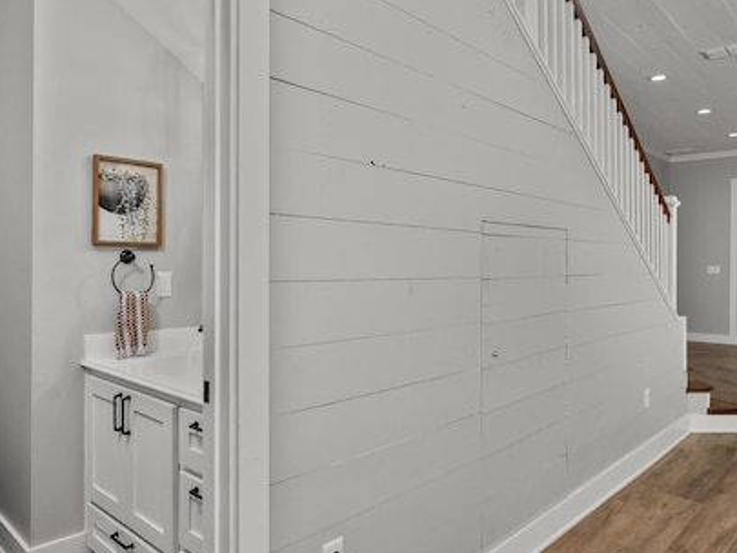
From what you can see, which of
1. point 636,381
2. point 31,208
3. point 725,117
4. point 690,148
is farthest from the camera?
point 690,148

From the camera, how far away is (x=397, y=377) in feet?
6.10

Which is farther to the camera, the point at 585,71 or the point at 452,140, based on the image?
the point at 585,71

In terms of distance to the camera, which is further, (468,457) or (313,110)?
(468,457)

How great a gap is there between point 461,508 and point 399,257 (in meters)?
0.93

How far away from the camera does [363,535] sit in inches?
69.2

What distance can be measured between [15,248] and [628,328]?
3094 millimetres

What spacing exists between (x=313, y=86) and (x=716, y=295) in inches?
336

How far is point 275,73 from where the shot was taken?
4.93 ft

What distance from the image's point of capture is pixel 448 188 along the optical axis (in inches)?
80.6

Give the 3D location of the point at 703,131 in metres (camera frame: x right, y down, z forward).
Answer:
(3.97, -1.72, 7.22)

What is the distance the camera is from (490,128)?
226 cm

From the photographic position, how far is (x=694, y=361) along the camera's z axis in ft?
22.7

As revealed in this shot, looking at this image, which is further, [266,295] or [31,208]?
[31,208]

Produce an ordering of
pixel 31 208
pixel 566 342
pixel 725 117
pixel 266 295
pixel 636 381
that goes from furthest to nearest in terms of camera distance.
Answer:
pixel 725 117
pixel 636 381
pixel 566 342
pixel 31 208
pixel 266 295

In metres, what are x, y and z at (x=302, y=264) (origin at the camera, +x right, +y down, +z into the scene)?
(-0.17, -0.03, 1.57)

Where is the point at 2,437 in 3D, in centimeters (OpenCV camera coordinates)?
(-158, 69, 261)

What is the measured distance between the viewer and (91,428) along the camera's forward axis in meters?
2.45

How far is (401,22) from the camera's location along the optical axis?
1870 millimetres

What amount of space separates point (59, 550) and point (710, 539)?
269 centimetres

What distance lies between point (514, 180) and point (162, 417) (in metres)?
1.56

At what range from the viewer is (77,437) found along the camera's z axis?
8.12 ft

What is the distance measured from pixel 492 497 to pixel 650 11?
328 cm
